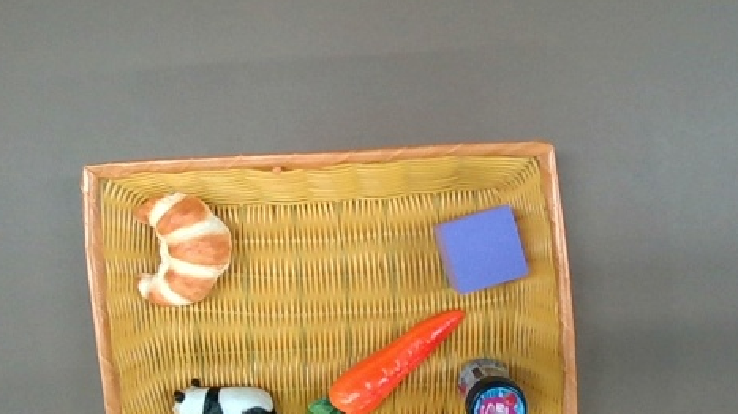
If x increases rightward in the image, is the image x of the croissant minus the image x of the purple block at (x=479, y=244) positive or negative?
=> negative
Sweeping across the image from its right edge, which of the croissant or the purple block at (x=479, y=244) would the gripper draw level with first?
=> the purple block
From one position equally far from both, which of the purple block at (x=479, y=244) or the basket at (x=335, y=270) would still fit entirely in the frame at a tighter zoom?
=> the purple block
